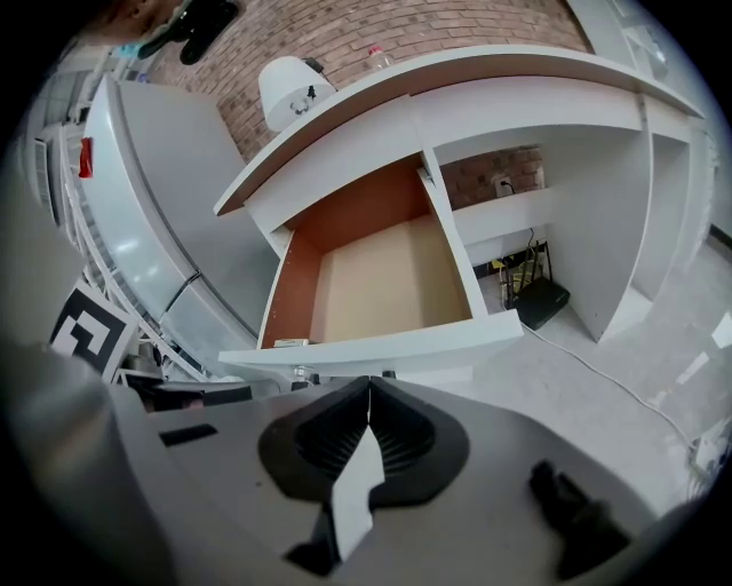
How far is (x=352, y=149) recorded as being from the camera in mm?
198

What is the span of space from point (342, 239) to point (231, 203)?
0.239 meters

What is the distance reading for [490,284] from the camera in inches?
31.69

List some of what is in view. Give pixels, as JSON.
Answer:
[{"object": "panel", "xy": [378, 340]}, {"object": "black box", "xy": [538, 303]}]

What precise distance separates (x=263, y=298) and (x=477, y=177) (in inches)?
40.05

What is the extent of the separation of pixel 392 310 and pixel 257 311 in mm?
474

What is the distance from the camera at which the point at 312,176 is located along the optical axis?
22.9 cm

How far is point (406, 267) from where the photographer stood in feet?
0.966

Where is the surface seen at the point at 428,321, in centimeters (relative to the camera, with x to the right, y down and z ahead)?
(8.2, 4.2, 23.5)

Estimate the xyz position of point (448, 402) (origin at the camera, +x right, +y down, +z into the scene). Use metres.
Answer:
(0.038, 0.053, 0.070)

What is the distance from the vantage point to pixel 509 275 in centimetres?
74.8

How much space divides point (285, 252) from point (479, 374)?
716 mm

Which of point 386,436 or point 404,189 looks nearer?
point 386,436

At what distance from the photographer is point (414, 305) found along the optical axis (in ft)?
0.840

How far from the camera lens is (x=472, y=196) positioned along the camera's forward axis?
2.241 ft

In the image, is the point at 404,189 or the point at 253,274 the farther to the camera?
the point at 253,274

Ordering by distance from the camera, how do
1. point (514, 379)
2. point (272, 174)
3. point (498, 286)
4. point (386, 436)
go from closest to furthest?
point (386, 436), point (272, 174), point (514, 379), point (498, 286)

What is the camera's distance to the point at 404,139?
0.594 feet
